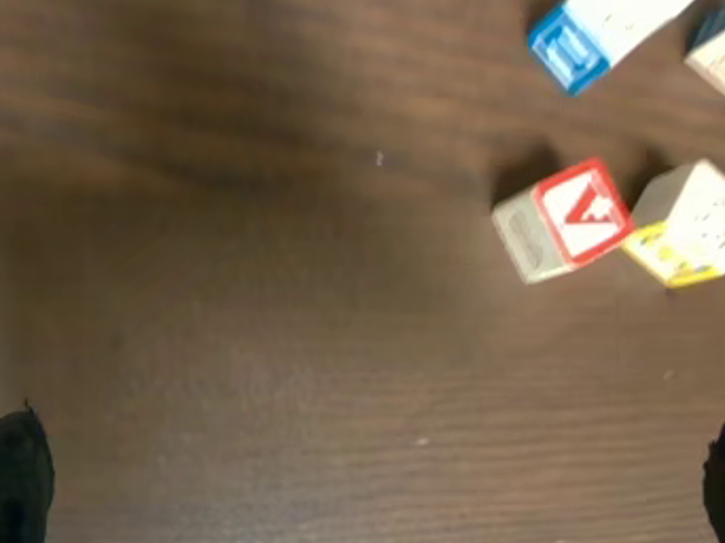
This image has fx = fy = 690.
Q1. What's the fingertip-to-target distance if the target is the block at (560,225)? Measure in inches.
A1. 5.7 in

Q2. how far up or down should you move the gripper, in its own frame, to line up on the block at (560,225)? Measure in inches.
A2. 1.2 in down

